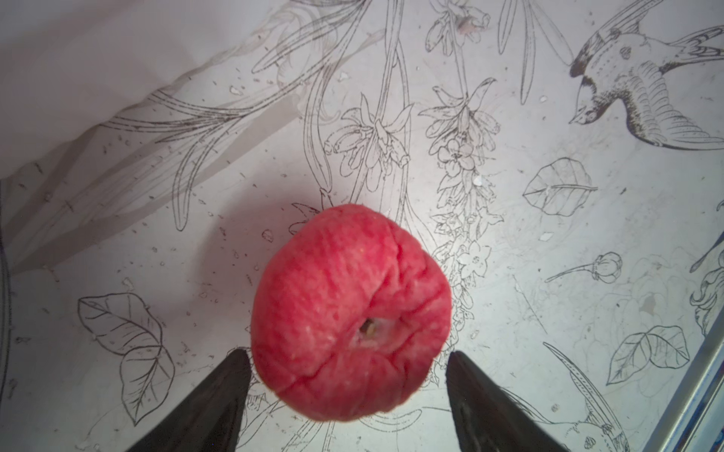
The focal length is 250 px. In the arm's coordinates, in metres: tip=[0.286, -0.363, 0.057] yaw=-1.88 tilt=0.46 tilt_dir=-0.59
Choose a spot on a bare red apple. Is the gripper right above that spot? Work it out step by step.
Bare red apple: at (351, 313)
Where the gripper would land: (350, 364)
Error right in the picture ≈ -0.003 m
Error up in the picture ≈ 0.025 m
Picture right, in the arm's axes = (cos(yaw), sin(yaw)) = (cos(-1.88), sin(-1.88)) = (-0.304, -0.953)
Picture up, in the arm's axes = (-sin(yaw), cos(yaw)) = (0.953, -0.304)
Move = error right × picture right + error up × picture up = -0.003 × (-0.304, -0.953) + 0.025 × (0.953, -0.304) = (0.025, -0.005) m
Target = tip + move = (0.286, -0.363) + (0.025, -0.005) = (0.311, -0.368) m
Length of the move = √(0.025² + (-0.005)²) = 0.025 m
Lined up (within 0.02 m)? 0.025 ≥ 0.02, so no
